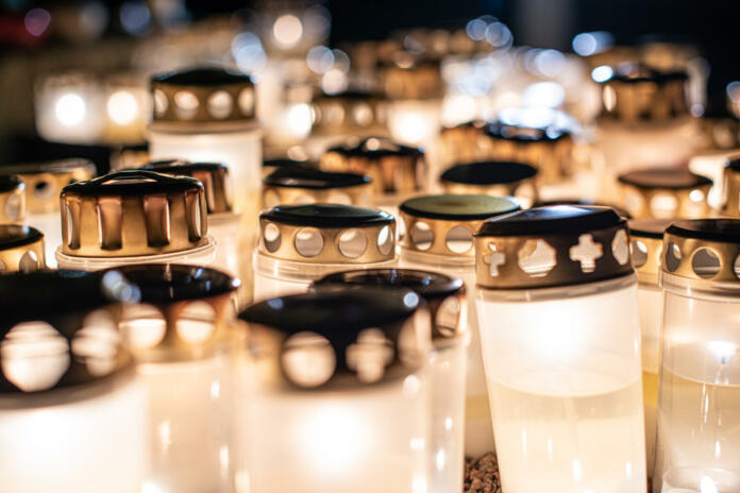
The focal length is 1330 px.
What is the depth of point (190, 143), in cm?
84.3
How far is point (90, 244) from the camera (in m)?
0.627
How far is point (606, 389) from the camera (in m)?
0.603
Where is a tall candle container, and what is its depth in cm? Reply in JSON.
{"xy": [458, 259], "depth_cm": 66.9}
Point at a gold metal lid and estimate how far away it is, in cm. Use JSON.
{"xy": [337, 338], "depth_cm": 49.6}
